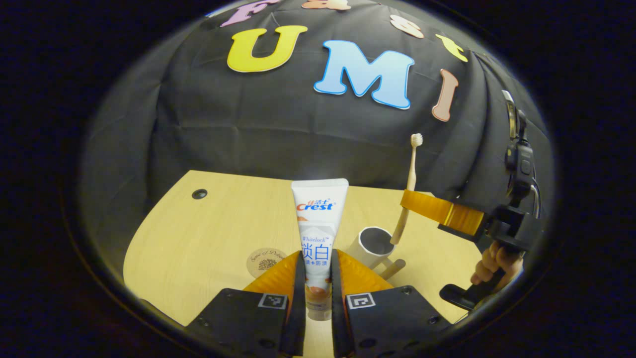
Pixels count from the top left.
Operator: Given 50cm, is the round pale coaster at pixel column 266, row 261 nearer the camera than that?
Robot: yep
Operator: Distance, the light wooden desktop at pixel column 208, row 238 to the round pale coaster at pixel column 266, row 261?
Robot: 16.7cm
Operator: I want to know how far the white plastic toothpaste tube at pixel column 318, row 223 is from the camera.
Robot: 10.5cm
Operator: Tell me the distance from the viewpoint to the white cylindrical cup at pixel column 371, row 244.
Robot: 30.1cm
